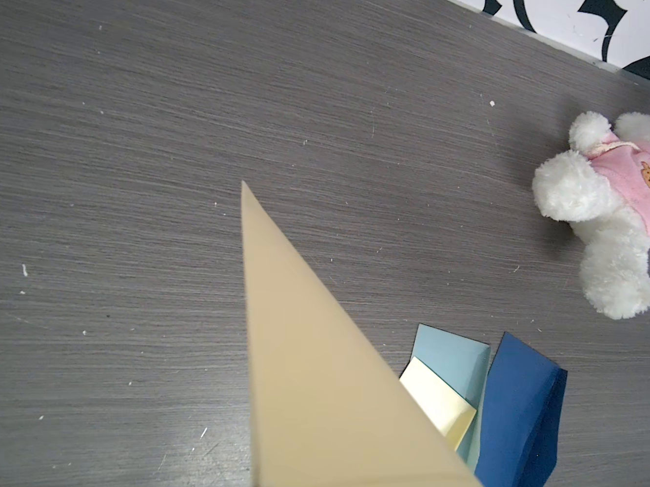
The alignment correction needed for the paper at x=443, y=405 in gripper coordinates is 11 cm right and 24 cm down.
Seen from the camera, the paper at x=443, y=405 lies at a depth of 40 cm.
